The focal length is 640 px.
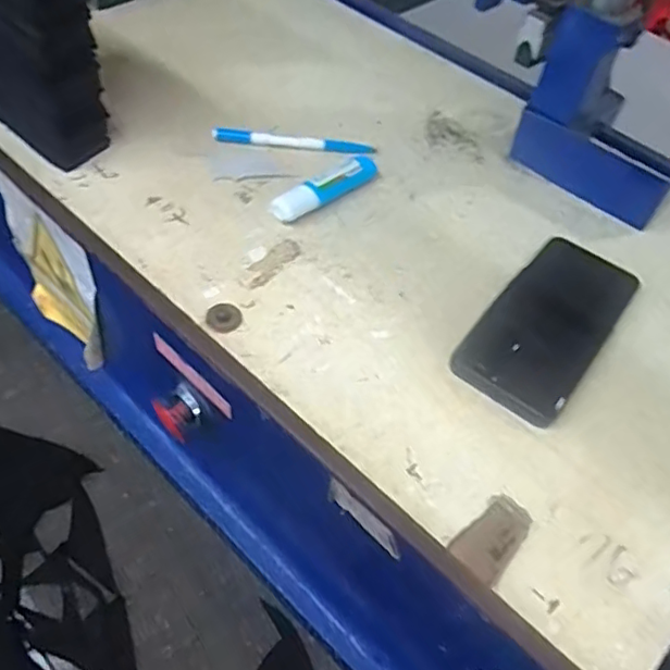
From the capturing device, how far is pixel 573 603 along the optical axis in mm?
332

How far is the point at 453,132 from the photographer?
0.59 meters

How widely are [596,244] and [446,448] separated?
23.0cm

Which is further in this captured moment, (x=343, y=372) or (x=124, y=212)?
(x=124, y=212)

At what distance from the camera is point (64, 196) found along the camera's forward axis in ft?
1.56

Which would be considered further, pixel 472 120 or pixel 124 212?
pixel 472 120

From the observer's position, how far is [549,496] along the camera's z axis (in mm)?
371

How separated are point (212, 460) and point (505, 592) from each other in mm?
294

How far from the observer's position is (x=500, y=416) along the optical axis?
15.88 inches

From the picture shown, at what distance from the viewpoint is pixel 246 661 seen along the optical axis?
0.56m

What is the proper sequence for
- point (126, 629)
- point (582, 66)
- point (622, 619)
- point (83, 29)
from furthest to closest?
point (126, 629) → point (582, 66) → point (83, 29) → point (622, 619)

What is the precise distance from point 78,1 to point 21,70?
2.77 inches

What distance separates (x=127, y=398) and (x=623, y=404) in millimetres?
411

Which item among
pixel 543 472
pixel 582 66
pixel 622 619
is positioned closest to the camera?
pixel 622 619

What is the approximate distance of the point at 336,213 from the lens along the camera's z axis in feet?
1.65

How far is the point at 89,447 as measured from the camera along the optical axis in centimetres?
66.3

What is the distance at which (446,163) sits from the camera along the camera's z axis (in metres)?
0.56

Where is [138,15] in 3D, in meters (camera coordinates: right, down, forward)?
(-0.203, -0.331, 0.659)

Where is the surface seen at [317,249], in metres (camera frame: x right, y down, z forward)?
(-0.013, -0.064, 0.476)

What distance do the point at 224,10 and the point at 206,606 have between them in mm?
596

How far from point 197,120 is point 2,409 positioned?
1.249 ft

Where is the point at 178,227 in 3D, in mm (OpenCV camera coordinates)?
(-117, -80, 475)

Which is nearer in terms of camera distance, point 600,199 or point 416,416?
point 416,416
